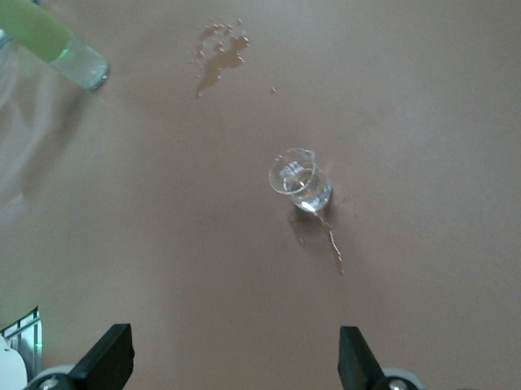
The approach depth from the fingertips to the cup at (295, 176) is about 230 mm.
The side offset from the fingertips to the cup at (295, 176) works out to 49 mm right.
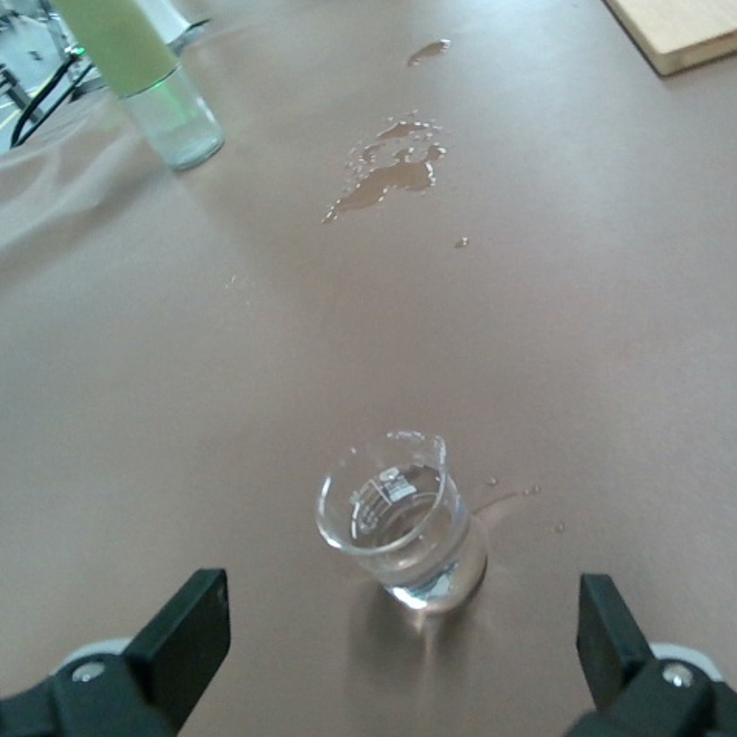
The approach depth from the fingertips to the cup at (391, 509) is about 78 mm.
The side offset from the fingertips to the cup at (391, 509) works out to 12 mm left.
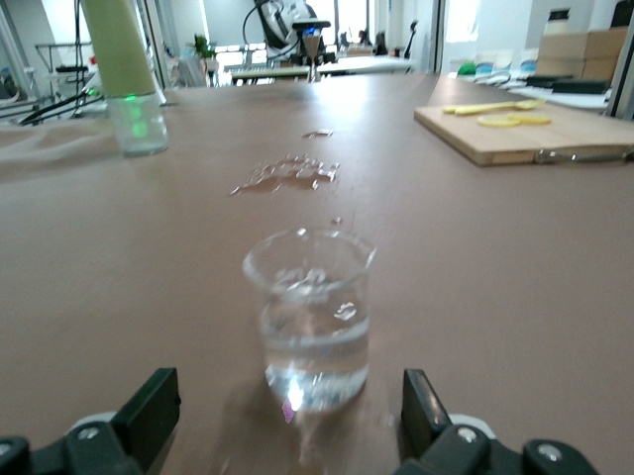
The approach depth from the fingertips to the cup at (307, 274) is about 86 mm.
The side offset from the fingertips to the cup at (307, 274) works out to 4 mm right.
